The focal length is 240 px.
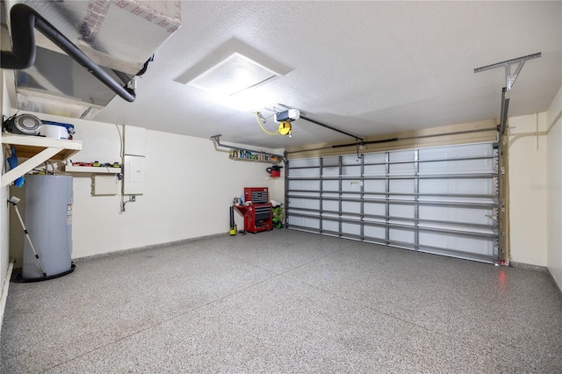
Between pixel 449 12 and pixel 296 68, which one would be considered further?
pixel 296 68

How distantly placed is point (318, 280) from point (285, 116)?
2222 mm

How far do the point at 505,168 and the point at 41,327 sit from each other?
6066mm

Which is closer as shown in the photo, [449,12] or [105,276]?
[449,12]

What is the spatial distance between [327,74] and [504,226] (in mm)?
3849

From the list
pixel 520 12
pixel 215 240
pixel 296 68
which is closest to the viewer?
pixel 520 12

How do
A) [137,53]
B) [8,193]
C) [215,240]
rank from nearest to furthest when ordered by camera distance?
[137,53]
[8,193]
[215,240]

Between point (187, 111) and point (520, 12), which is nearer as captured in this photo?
point (520, 12)

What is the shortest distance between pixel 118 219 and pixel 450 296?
506 cm

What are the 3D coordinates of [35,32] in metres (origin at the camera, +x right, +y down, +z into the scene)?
(-1.10, -0.70, 1.07)

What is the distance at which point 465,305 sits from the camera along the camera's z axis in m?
2.45

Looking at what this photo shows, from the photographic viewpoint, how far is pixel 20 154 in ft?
10.5

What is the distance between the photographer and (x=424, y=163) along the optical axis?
461cm

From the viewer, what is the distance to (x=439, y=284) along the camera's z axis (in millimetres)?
2998

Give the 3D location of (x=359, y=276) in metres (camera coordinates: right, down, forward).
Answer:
(1.06, 1.22, 3.22)

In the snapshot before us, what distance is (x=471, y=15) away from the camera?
152 centimetres

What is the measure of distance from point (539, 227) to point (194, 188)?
19.8ft

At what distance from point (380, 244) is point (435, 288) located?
7.46ft

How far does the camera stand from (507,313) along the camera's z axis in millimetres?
2279

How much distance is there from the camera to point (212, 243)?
5.03 meters

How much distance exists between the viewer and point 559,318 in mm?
2197

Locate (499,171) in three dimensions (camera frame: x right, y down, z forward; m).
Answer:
(3.49, -0.25, 3.80)

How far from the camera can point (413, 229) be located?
4727mm
